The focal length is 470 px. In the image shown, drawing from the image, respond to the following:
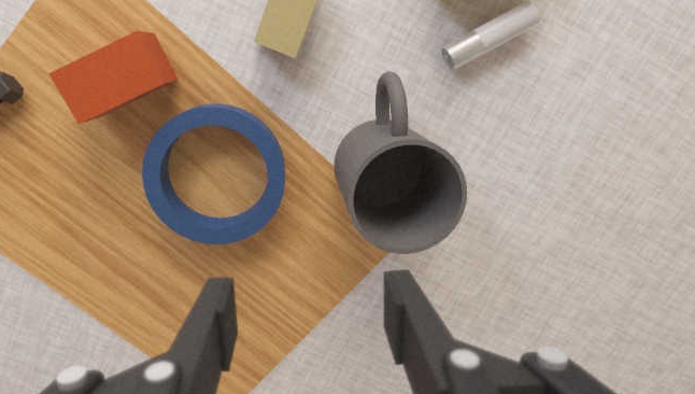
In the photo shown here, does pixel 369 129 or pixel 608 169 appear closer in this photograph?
pixel 369 129

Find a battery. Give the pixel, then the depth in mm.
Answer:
(491, 34), 326 mm

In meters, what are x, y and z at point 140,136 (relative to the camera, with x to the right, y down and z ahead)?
(-0.153, -0.045, 0.331)

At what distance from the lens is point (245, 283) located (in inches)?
14.79

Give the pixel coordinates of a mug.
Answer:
[399,180]

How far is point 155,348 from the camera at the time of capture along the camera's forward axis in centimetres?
38.3

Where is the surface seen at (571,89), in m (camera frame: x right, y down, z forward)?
(0.168, -0.081, 0.364)

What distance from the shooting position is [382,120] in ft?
1.064

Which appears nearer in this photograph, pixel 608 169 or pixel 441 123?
pixel 441 123

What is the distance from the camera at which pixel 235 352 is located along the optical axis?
1.289 feet

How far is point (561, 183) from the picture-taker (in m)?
0.385

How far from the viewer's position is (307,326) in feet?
1.293

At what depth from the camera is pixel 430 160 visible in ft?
1.100

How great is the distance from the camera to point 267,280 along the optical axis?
0.377 meters

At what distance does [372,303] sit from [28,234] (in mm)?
279

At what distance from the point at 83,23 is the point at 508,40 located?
0.296 metres

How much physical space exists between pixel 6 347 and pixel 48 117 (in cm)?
20.0

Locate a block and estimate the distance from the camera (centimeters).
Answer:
(288,11), 29.3 centimeters
